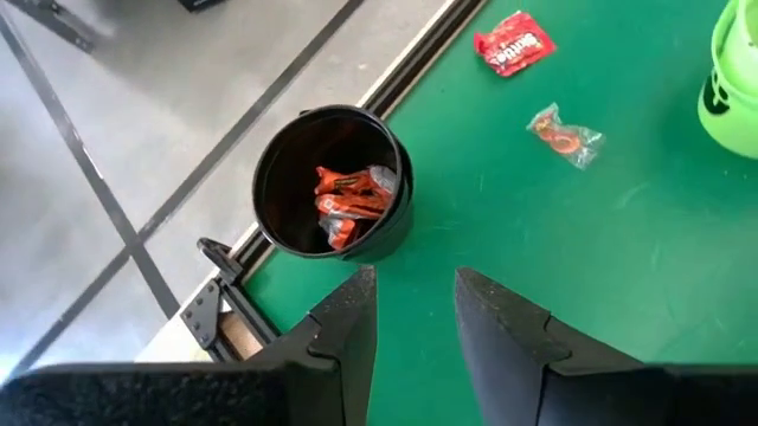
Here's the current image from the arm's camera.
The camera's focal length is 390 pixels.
Looking from the camera, where would a wedge on the green cup at (727, 107) stop it from drifting sideways into the shiny red crinkled candy packet at (516, 45), right or left?
=> left
If the robot grabbed at the view's centre and missed the green cup at (727, 107), on which side of the green cup at (727, 107) did that attempt land, left or right?
=> left
